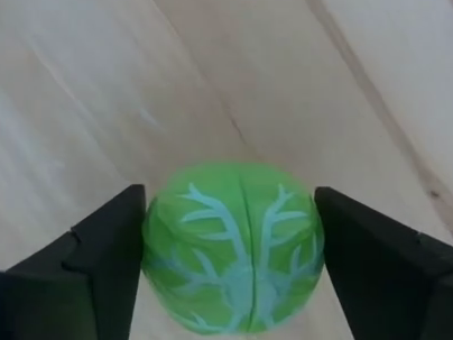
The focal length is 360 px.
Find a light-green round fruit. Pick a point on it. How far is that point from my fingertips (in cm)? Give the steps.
Where the fingertips would meet: pixel (239, 207), depth ≈ 11.0 cm
Light-green round fruit: pixel (230, 247), depth ≈ 8.6 cm
Forward = object depth - fingertip depth = 8.6 - 11.0 = -2.4 cm
Right of the fingertips ≈ -0.4 cm
Down from the fingertips ≈ 0.5 cm
Straight-line distance = √(forward² + right² + down²) = √((-2.4)² + (-0.4)² + 0.5²) = 2.5 cm
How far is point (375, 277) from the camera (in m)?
0.07
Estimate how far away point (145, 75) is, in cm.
13.6
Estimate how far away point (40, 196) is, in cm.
13.8
